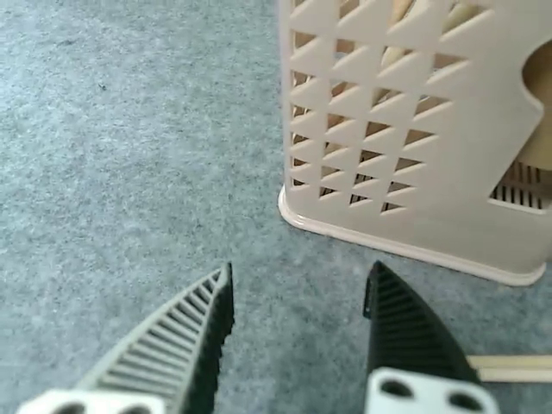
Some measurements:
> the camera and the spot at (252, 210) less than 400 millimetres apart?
yes
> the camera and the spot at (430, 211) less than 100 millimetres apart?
no
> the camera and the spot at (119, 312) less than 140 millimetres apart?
no
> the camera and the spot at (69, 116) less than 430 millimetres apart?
yes
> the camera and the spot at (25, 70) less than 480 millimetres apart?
yes
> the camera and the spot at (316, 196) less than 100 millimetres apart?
no
